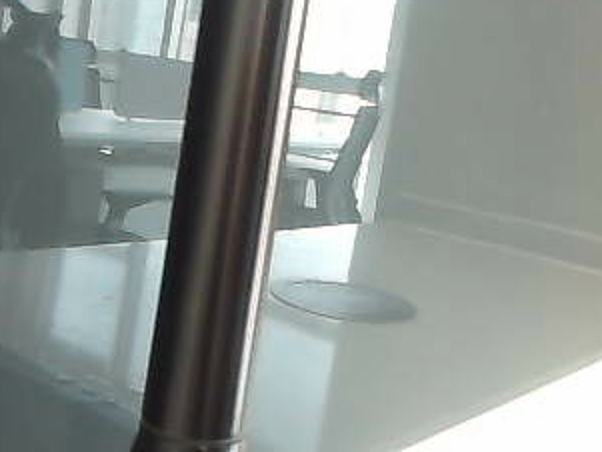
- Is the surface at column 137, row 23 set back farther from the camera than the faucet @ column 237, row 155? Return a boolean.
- True
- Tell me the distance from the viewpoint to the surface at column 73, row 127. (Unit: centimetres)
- Roughly 26.5 cm.
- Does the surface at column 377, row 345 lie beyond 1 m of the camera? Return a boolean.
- False
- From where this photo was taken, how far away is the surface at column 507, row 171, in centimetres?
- Roughly 52.3 cm.
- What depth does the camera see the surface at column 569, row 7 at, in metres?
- Roughly 0.552 m.
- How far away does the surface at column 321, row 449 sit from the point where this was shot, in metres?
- Roughly 0.414 m.
